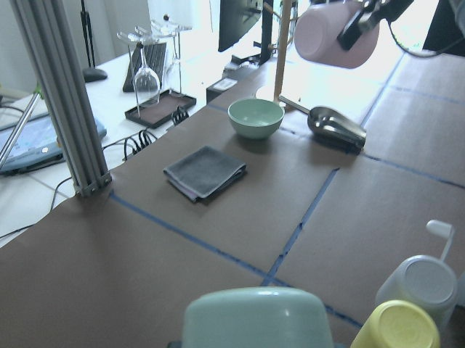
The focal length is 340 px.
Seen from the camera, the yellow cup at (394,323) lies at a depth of 303 millimetres.
